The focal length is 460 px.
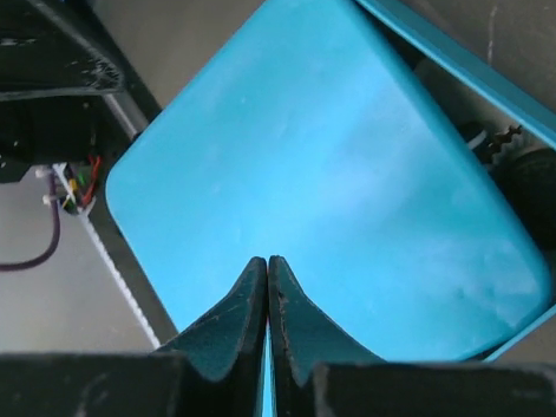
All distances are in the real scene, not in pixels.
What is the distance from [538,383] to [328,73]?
0.604 ft

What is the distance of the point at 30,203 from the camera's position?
1.732ft

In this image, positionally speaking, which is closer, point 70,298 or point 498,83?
point 498,83

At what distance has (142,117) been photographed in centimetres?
40.0

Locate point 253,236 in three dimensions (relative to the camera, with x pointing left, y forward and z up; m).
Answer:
(0.013, 0.238, -0.014)

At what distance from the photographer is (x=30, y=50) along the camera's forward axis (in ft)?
0.636

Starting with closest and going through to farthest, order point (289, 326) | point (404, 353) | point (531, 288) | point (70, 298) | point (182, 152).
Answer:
1. point (289, 326)
2. point (531, 288)
3. point (404, 353)
4. point (182, 152)
5. point (70, 298)

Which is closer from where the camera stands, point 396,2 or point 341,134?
point 341,134

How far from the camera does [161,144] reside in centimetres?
26.1

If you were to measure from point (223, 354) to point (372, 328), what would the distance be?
0.467 feet

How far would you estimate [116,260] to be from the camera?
43.6 cm

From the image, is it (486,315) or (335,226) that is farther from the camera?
(335,226)

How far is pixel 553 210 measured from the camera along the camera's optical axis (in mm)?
202

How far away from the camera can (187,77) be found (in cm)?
34.7

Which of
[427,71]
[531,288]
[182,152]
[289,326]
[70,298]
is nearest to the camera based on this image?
[289,326]

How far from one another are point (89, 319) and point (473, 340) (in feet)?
1.345

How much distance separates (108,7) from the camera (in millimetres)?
392

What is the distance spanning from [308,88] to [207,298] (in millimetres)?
129

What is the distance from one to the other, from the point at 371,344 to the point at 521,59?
150 mm

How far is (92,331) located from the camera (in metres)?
0.482

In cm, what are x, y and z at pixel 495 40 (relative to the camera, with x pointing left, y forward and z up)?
(-10.5, 22.0, 8.1)

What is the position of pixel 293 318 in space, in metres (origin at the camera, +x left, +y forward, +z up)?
(-0.003, 0.093, -0.022)

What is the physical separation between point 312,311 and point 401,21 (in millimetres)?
143
